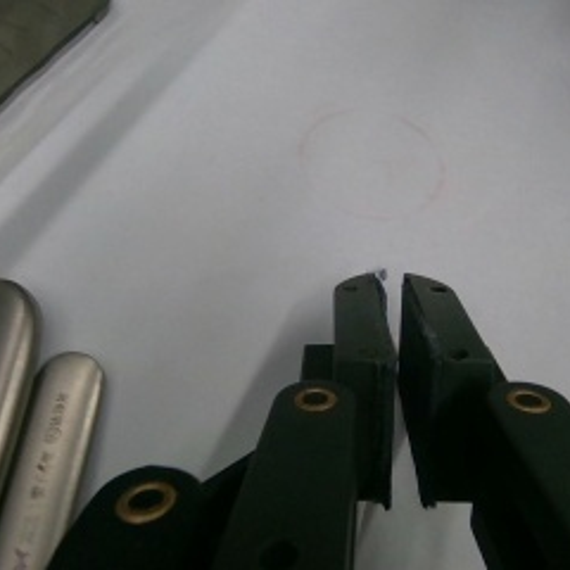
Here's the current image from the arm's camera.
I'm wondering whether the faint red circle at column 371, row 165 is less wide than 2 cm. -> Nope
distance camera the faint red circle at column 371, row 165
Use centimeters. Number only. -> 14.1
